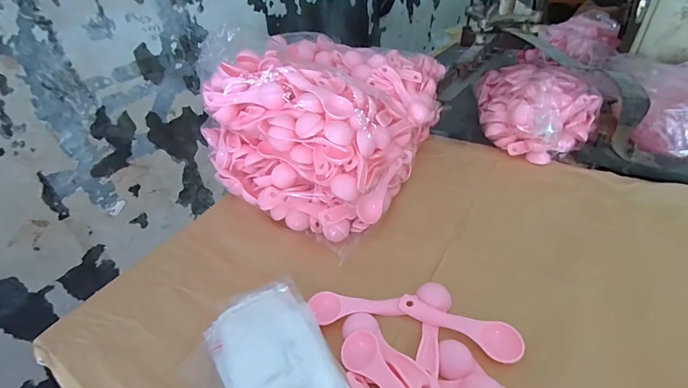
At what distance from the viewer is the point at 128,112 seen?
2.898ft

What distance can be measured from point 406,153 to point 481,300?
231mm

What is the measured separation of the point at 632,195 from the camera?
1.623 ft

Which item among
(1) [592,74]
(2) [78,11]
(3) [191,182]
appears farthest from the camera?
(3) [191,182]

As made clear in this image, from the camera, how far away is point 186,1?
93.9 cm

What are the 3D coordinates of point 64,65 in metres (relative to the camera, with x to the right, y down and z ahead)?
(-0.596, -0.273, 0.763)

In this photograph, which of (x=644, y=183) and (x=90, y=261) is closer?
(x=644, y=183)

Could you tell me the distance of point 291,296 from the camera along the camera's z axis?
1.224ft

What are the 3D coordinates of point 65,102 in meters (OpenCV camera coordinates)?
(-0.601, -0.198, 0.775)

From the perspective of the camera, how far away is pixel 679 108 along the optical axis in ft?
1.762

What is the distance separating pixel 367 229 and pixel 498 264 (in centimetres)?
15.7

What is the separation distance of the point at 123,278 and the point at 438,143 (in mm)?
514

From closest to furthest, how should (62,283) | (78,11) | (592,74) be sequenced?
(592,74) < (78,11) < (62,283)

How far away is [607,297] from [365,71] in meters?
0.439

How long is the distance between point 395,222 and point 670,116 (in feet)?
1.516

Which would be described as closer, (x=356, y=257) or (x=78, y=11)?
(x=356, y=257)

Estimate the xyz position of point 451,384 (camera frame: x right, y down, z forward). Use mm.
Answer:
(89, 158, 299)

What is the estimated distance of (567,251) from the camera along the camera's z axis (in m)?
0.413

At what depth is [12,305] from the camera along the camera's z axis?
798 millimetres

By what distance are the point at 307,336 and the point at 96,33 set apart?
85.2 cm

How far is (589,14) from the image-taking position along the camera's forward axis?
1011 mm

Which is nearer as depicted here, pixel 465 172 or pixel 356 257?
pixel 356 257

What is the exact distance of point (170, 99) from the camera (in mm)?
955
